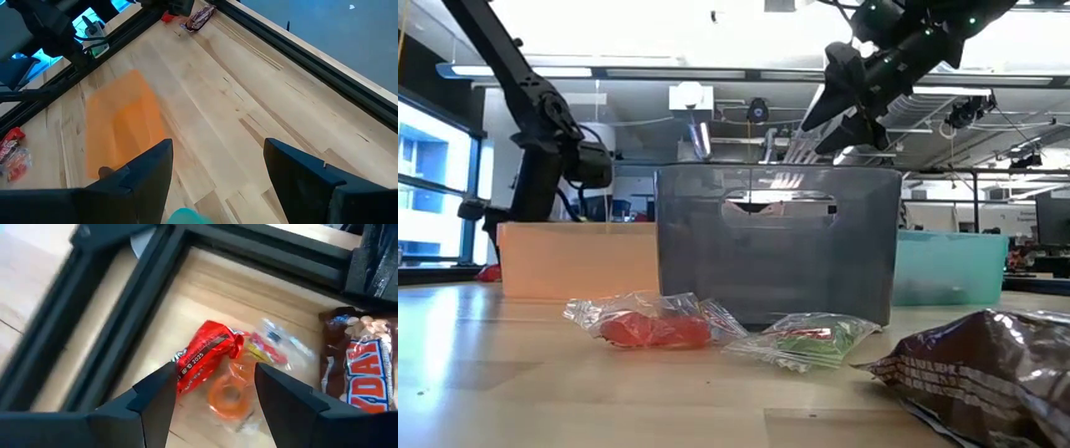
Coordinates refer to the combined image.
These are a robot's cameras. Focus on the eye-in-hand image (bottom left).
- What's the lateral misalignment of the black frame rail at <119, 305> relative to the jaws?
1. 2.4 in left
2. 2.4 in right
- 1.
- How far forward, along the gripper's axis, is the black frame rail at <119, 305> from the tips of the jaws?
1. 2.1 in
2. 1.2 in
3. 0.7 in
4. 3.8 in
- 2.
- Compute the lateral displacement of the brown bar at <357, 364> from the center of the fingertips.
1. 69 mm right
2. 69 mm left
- 1.
